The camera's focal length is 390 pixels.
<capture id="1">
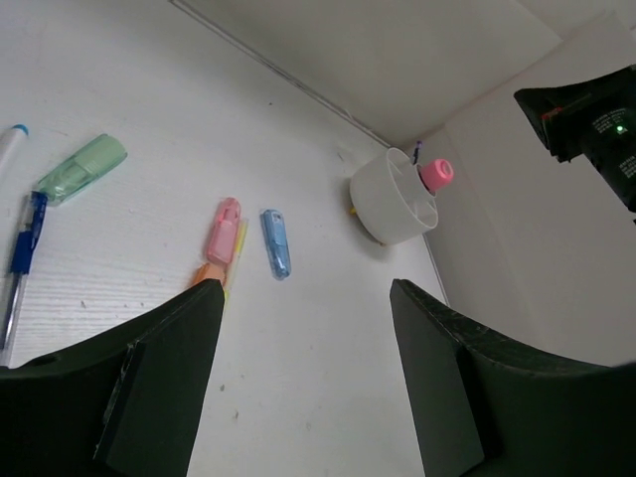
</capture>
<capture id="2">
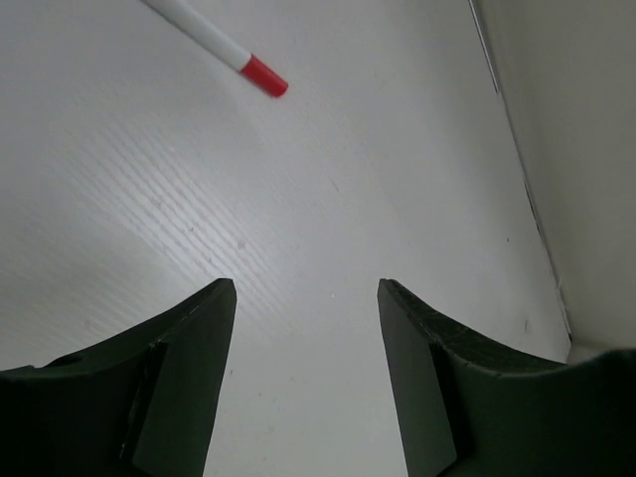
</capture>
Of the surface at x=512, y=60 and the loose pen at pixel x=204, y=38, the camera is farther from the surface at x=512, y=60.
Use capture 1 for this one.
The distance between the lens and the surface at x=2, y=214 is 26.0 cm.
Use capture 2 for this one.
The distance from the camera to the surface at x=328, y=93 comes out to 27.3 cm.
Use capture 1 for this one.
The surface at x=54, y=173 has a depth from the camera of 29.1 cm.
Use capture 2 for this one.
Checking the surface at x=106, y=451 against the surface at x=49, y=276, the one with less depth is the surface at x=106, y=451.
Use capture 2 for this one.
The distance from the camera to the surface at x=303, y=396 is 28.2 cm.
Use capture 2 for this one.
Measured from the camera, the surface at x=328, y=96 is 27.4 cm away.
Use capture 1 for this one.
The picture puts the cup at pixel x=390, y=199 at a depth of 57.8 cm.
